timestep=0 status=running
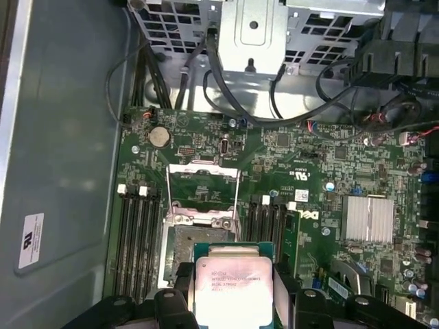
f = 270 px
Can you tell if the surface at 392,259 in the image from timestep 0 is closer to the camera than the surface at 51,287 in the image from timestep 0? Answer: no
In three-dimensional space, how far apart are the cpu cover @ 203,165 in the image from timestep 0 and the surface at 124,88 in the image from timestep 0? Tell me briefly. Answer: About 115 millimetres apart.
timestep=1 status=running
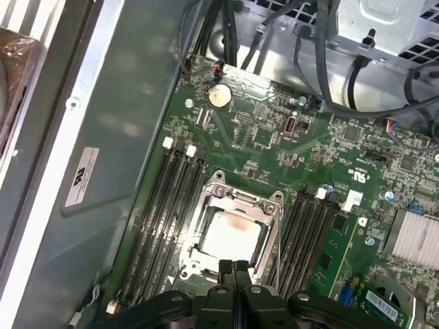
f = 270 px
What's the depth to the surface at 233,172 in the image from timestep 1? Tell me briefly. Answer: 243 millimetres, roughly.
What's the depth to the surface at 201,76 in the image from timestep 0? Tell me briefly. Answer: 292 millimetres.
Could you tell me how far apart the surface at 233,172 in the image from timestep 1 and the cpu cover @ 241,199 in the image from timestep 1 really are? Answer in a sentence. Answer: The distance is about 25 millimetres.
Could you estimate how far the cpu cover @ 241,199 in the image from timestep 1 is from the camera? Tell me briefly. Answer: Maybe 238 millimetres.
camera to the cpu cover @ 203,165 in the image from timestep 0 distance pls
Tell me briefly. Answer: 256 millimetres or so.
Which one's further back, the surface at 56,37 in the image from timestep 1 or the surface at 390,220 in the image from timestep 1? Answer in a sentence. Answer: That would be the surface at 390,220 in the image from timestep 1.
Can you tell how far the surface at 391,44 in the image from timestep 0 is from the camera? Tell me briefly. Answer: Around 200 millimetres.
